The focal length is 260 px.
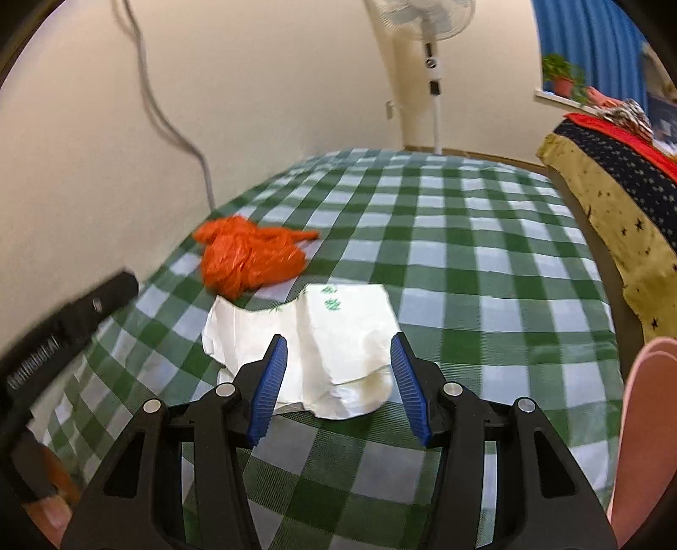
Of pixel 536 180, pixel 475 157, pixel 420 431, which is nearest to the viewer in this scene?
pixel 420 431

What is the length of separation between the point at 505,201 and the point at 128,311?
448 millimetres

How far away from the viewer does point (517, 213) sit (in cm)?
24.2

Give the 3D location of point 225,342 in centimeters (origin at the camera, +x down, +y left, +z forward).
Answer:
(4.4, 7.6, 16.1)

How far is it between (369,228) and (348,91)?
62.2 centimetres

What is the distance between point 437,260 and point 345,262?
0.08 metres

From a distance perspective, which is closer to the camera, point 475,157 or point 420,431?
point 420,431

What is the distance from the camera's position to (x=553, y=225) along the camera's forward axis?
21.3cm

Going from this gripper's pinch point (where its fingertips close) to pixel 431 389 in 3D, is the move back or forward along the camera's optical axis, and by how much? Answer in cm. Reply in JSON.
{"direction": "back", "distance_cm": 5.2}

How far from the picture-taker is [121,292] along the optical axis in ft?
0.34

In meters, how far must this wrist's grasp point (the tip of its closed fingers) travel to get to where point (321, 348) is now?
0.02

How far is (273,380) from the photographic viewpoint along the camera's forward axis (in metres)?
0.10

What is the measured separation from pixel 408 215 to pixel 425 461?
24.1cm

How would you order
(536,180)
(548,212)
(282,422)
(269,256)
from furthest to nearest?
(536,180) → (548,212) → (269,256) → (282,422)

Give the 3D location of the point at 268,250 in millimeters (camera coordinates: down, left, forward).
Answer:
(-23, 58, 212)

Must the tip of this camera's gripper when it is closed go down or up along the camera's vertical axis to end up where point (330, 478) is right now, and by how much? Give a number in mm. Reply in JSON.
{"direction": "down", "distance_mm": 69}

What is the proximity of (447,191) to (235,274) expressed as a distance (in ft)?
0.90

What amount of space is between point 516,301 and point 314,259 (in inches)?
7.01

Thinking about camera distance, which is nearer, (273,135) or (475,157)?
(273,135)

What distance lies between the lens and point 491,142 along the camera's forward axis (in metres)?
1.07

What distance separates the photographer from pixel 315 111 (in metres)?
0.51

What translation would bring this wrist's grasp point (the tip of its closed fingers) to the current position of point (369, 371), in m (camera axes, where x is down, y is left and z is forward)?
(0.015, -0.016, 0.008)

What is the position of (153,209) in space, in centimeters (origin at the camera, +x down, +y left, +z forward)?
(-8.4, 22.6, 25.2)

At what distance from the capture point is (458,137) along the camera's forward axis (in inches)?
44.55

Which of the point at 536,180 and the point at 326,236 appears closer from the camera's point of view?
the point at 326,236

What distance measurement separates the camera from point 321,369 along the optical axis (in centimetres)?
14.1

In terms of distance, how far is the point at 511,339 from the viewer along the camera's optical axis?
142 mm
